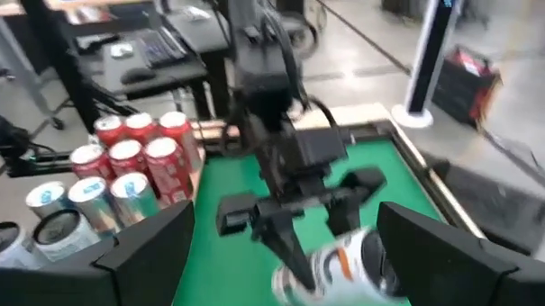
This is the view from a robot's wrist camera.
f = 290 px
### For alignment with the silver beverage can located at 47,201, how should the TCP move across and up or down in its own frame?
319 mm left; 142 mm down

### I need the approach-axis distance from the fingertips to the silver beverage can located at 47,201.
About 274 mm

